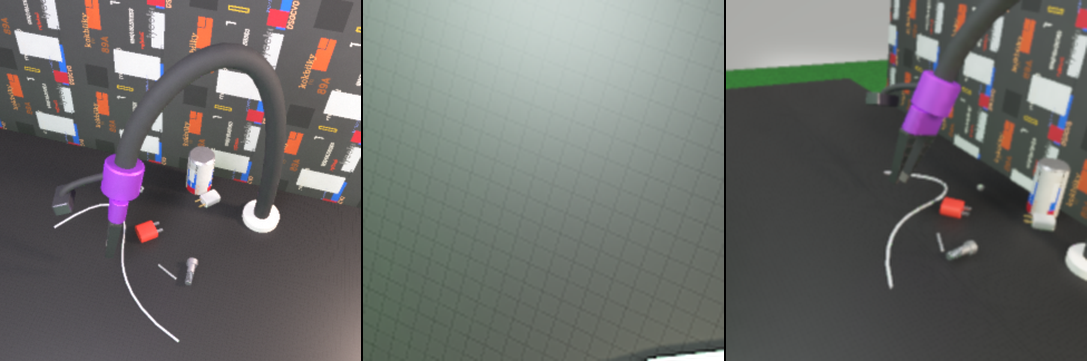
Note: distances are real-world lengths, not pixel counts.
Query: Measure how far the spot at [440, 159] and the spot at [623, 14] are from each other. A rough figure will do.
Result: Approx. 10 cm.
Query: Tell me if the spot at [623, 14] is nearer to the camera than 11 cm.
Result: No.
Query: I want to know how far the spot at [440, 159] is from the camera. A rough figure will do.
Result: Approx. 26 cm.
Query: From the viewpoint of this shot, is the spot at [603, 106] under 40 cm away?
Result: Yes.
Query: Give me the depth of the spot at [585, 185]. A rough figure will do.
Result: Approx. 23 cm.
